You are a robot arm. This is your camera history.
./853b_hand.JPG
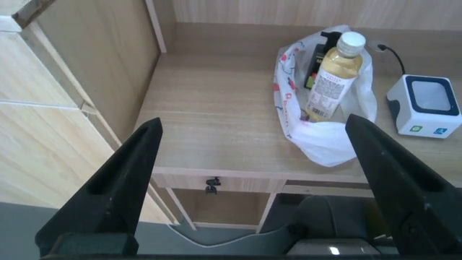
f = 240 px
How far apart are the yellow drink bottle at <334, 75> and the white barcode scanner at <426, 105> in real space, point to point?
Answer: 19.8 centimetres
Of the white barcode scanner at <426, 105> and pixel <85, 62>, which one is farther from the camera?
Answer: The white barcode scanner at <426, 105>
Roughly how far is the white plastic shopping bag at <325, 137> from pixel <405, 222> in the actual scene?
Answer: 31.6 centimetres
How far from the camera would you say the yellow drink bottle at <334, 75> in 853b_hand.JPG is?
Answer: 40.4 centimetres
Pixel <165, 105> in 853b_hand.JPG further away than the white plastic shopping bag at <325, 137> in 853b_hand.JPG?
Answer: Yes
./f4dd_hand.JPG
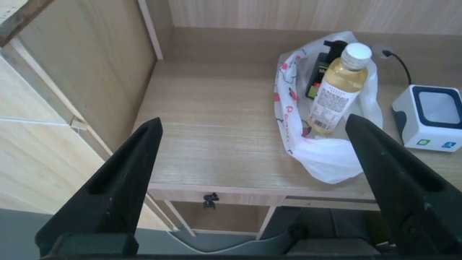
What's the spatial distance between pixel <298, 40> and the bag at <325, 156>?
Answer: 39.1 centimetres
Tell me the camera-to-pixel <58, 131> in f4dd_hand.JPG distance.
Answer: 37.5 centimetres
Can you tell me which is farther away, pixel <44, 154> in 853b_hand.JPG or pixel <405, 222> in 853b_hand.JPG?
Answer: Pixel <44, 154> in 853b_hand.JPG
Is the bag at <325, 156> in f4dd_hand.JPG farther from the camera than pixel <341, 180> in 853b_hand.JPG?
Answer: No
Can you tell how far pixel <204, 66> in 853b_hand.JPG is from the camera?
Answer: 58.3 centimetres
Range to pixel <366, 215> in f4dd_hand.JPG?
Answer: 105.6 centimetres
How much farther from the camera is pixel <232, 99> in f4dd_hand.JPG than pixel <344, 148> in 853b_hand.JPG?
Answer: 12.1 centimetres
